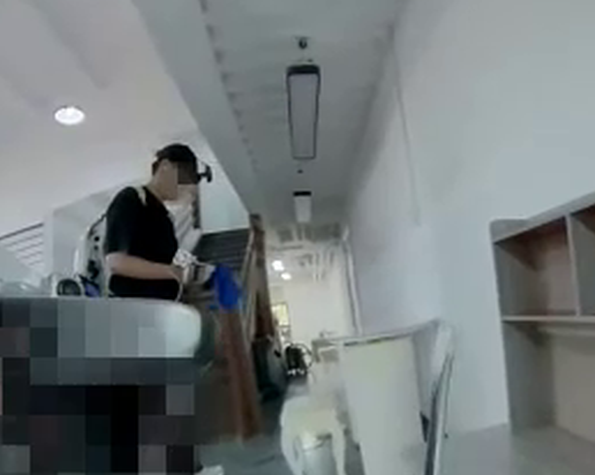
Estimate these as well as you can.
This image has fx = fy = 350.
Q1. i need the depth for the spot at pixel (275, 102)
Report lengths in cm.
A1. 282.7

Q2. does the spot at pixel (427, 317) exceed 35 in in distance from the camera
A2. Yes

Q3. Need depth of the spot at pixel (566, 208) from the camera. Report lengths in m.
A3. 0.540

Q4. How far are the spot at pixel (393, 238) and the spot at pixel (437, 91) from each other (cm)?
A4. 108.9

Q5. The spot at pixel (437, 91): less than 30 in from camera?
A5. No

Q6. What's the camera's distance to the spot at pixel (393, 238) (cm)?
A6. 234.1

